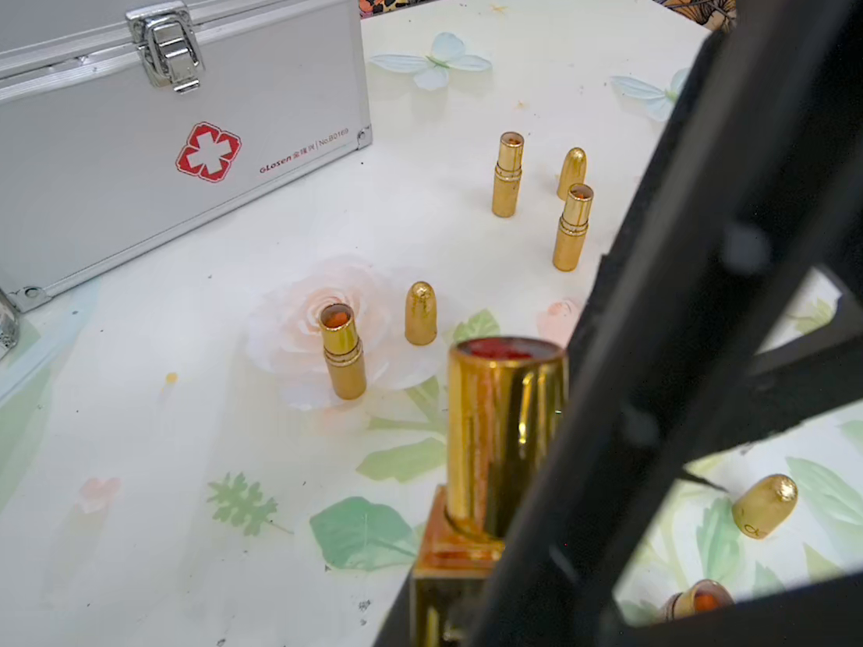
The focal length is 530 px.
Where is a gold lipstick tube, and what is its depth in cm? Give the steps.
Position in the image: (511, 144)
Endpoints: (504, 217), (512, 132)
Span in the image = √((512 − 504)² + (217 − 132)²) = 85 px
Real span ≈ 5.9 cm
Depth = focal length × real span / span in the image = 530 × 5.9 / 85 = 36.8 cm
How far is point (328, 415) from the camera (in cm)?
28.7
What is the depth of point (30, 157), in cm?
26.7
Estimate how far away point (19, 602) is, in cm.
22.1
